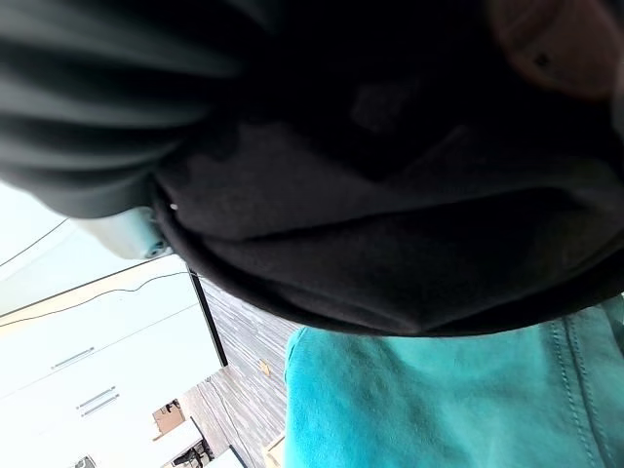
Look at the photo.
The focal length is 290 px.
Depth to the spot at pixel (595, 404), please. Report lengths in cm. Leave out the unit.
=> 12.7
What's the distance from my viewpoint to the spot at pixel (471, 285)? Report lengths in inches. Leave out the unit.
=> 2.9
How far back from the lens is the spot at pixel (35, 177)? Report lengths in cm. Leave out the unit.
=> 5.9
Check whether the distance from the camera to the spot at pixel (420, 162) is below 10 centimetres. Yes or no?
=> yes
